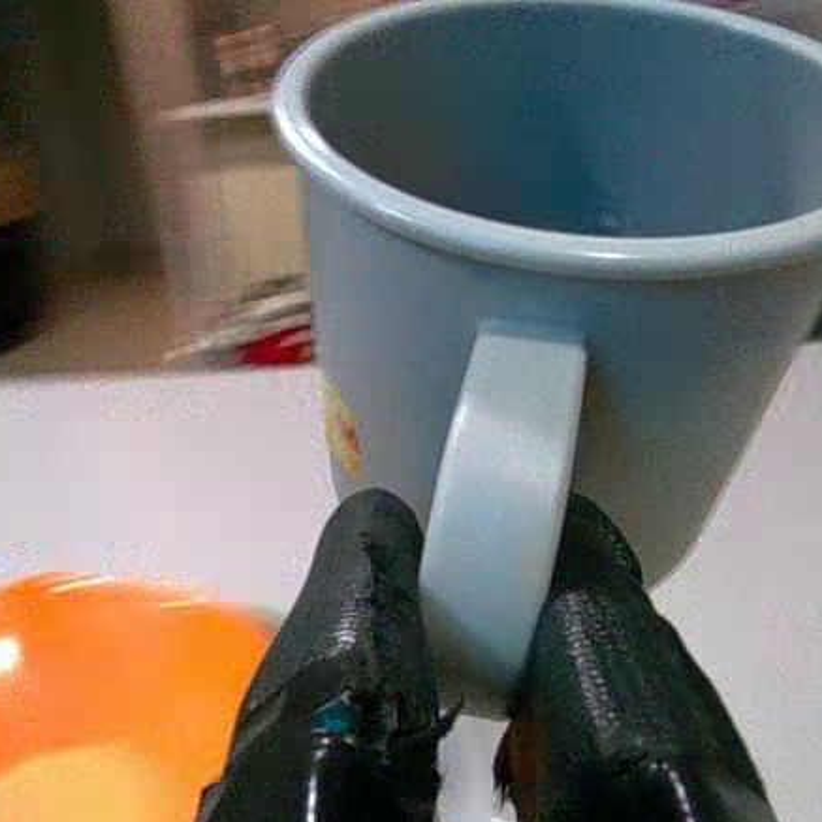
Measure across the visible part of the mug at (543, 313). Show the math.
True size ≈ 7.5 cm
Endpoints: (297, 163), (748, 438)
Apparent size = √((748 − 297)² + (438 − 163)²) = 528 px
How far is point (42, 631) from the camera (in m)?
0.347
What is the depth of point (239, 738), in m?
0.062
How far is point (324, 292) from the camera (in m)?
0.114
